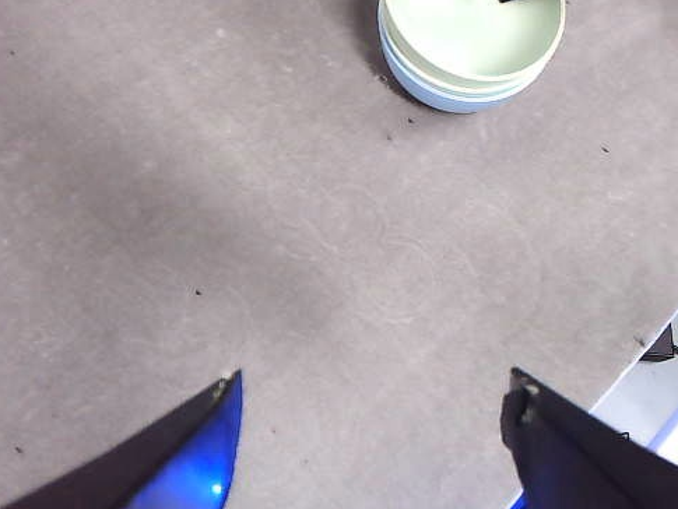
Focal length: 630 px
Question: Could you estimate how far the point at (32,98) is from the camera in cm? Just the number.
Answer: 50

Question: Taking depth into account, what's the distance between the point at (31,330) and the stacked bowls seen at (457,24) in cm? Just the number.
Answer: 39

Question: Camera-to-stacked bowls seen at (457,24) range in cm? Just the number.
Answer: 51

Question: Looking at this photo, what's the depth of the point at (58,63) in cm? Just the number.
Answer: 51

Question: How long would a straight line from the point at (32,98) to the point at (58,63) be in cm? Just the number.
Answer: 4

